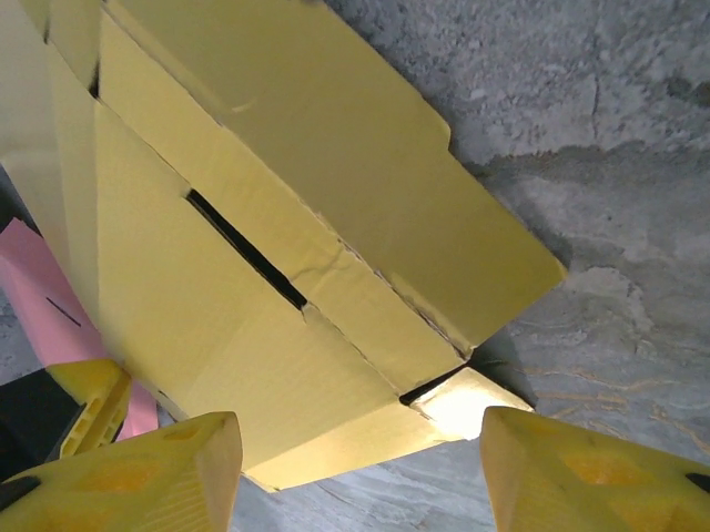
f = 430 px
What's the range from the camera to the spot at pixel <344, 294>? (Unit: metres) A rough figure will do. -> Approx. 0.11 metres
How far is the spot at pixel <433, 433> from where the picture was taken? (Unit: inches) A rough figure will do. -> Approx. 6 inches
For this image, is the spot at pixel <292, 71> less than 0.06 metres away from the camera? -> No
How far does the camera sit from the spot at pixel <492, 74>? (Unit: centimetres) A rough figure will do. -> Approx. 9 centimetres
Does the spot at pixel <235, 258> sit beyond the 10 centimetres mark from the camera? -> Yes
